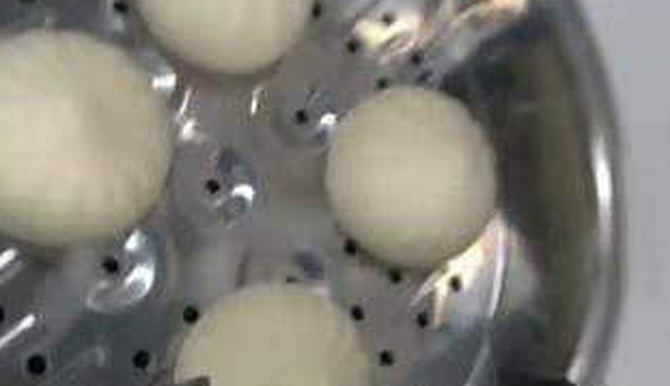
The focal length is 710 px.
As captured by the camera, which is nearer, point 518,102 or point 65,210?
point 65,210

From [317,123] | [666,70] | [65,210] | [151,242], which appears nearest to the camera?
[65,210]

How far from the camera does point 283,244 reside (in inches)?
11.56

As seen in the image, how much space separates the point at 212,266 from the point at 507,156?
0.450 feet

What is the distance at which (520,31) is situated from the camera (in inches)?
12.10

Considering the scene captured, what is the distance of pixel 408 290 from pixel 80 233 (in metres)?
0.14

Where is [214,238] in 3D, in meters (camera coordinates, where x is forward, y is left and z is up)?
(0.285, 0.049, -0.018)

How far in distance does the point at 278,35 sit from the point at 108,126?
81mm

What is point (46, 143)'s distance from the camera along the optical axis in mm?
227

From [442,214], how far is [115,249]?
0.13m

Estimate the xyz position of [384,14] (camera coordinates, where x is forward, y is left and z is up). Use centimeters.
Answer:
(32.1, -2.2, 7.9)

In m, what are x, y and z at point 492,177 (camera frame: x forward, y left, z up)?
(0.290, -0.064, 0.006)

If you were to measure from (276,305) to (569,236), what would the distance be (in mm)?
124

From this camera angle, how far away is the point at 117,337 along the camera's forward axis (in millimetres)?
263

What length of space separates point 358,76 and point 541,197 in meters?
0.10

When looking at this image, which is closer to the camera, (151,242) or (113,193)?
(113,193)

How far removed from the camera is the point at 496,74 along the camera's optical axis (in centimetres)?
31.6

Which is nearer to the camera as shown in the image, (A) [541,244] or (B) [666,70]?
(A) [541,244]

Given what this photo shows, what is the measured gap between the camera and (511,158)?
1.029ft

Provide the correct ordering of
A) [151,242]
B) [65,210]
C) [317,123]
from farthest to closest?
[317,123], [151,242], [65,210]

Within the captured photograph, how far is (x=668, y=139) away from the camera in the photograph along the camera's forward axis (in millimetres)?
417

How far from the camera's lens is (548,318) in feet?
0.94

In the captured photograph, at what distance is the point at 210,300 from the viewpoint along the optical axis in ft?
0.91
